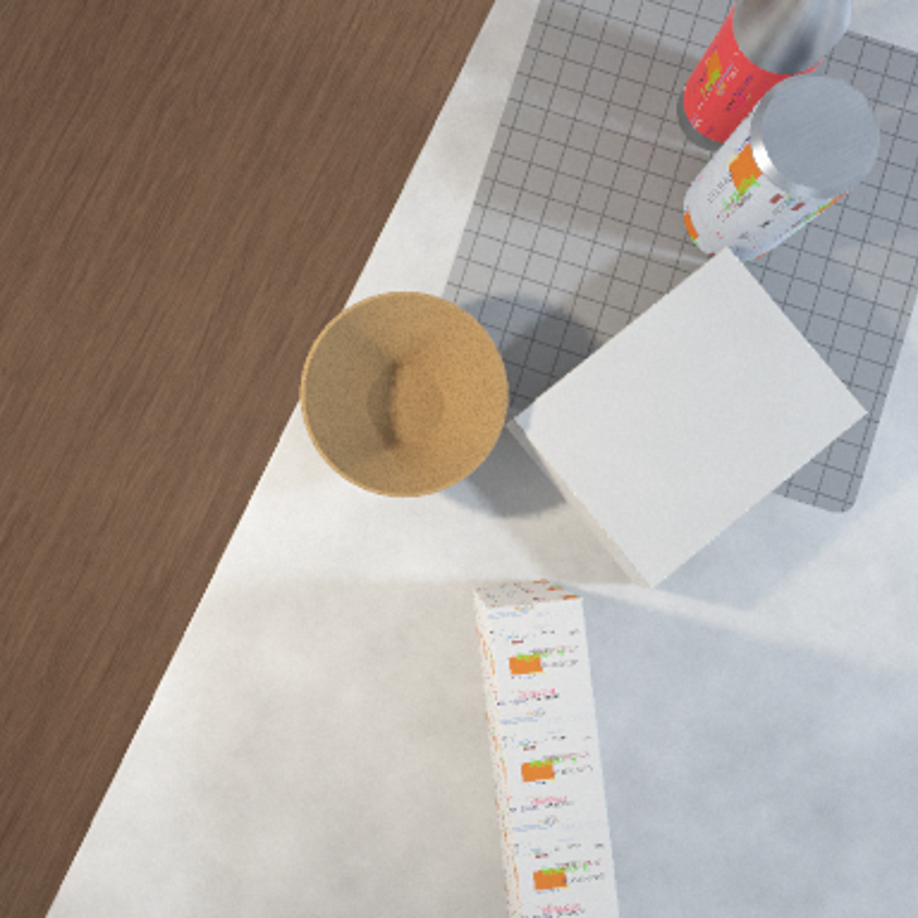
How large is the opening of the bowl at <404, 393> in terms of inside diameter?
roughly 11.4 centimeters

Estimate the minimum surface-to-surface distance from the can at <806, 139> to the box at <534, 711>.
roughly 23.0 centimeters

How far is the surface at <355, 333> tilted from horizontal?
roughly 56 degrees

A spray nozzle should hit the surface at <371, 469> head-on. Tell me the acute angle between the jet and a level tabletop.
roughly 34 degrees

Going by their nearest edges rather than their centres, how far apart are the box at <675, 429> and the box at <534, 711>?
roughly 4.1 centimeters

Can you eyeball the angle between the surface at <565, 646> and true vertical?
roughly 90 degrees

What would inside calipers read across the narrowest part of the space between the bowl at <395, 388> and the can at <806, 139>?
roughly 15.1 centimeters

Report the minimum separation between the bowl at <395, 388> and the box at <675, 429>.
roughly 1.1 centimeters

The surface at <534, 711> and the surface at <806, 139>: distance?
roughly 31.6 centimeters

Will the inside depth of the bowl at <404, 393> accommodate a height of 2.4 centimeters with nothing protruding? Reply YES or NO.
YES

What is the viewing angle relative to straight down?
roughly 4 degrees

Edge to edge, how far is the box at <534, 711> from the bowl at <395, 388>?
roughly 6.3 centimeters

